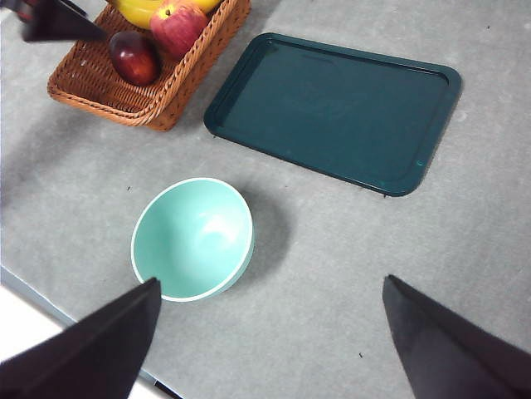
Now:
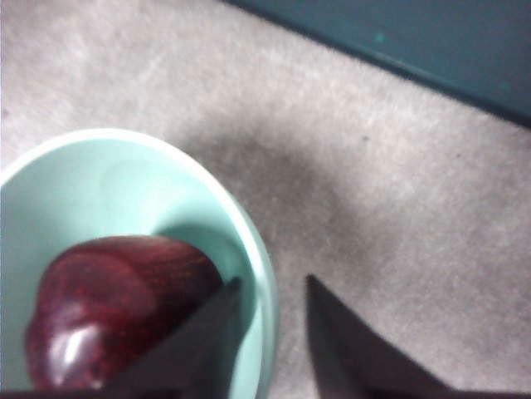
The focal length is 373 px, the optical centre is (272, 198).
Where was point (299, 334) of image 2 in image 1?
[262, 257]
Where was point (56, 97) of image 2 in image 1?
[157, 179]
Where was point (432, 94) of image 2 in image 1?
[307, 170]
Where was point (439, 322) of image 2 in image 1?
[312, 245]
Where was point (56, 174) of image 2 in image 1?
[178, 194]
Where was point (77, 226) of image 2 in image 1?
[177, 218]
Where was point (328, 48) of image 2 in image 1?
[272, 156]
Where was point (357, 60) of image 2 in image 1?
[282, 160]
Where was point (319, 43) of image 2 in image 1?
[268, 155]
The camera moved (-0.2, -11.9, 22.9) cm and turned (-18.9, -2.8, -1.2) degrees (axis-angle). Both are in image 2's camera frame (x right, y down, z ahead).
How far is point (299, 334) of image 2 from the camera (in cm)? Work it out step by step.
Match in image 1: (262, 257)
Lens distortion: small
Without the rotation = (262, 257) rotated by (18.9, 2.8, 1.2) degrees = (280, 133)
Disparity in y = 133 - 334 = -201 px
Pixels from centre = 133 - 198 = -65 px
Depth = (focal length * move down - pixels from centre * move ahead) / disparity = (373 * (-11.9) - (-65) * 22.9) / (-201) = (-4438.7 - (-1488.5)) / (-201) = -2950.2 / (-201) = 14.7 cm
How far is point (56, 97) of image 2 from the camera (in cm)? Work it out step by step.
Match in image 1: (157, 179)
Lens distortion: small
Without the rotation = (157, 179) rotated by (18.9, 2.8, 1.2) degrees = (171, 47)
Disparity in x = 171 - 56 = 115 px
Pixels from centre = 171 - 272 = -101 px
Depth = (focal length * move right - pixels from centre * move ahead) / disparity = (373 * (-0.2) - (-101) * 22.9) / 115 = (-74.6 - (-2312.9)) / 115 = 2238.3 / 115 = 19.5 cm
